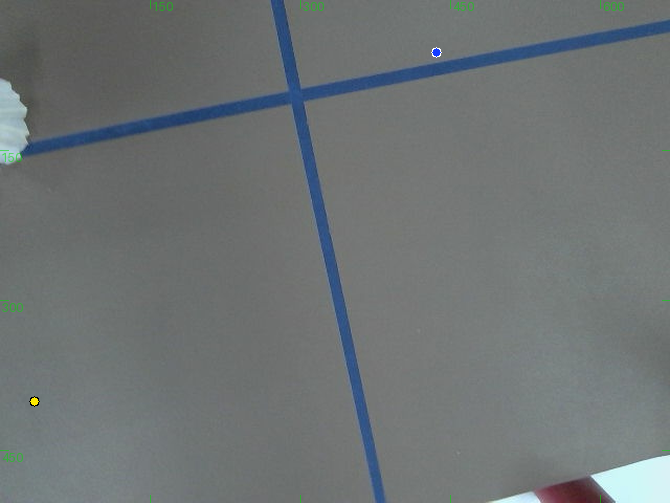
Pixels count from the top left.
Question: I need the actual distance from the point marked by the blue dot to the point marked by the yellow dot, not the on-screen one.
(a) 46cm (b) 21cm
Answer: a

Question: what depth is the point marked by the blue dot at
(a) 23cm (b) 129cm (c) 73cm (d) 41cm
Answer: d

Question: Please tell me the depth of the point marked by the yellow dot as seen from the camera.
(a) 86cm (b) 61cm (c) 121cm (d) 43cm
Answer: d

